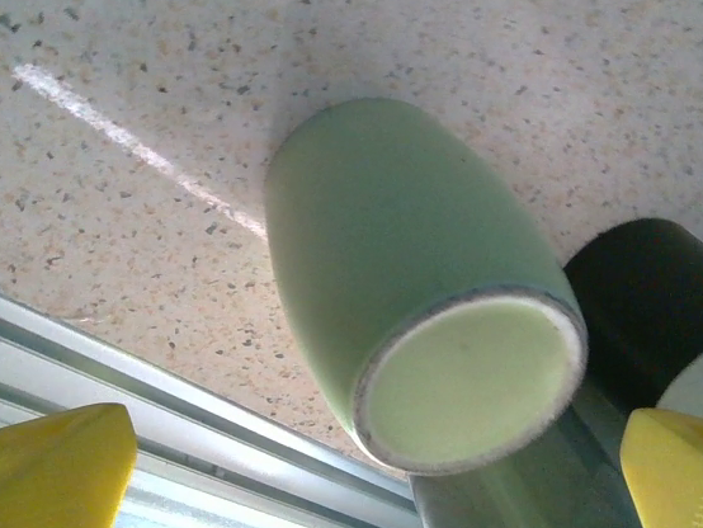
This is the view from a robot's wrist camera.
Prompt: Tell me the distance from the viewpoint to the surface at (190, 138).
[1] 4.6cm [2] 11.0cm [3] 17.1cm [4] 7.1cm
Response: 3

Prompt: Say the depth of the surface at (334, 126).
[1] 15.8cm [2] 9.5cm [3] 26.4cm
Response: 1

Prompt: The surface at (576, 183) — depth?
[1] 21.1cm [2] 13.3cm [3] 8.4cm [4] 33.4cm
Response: 1

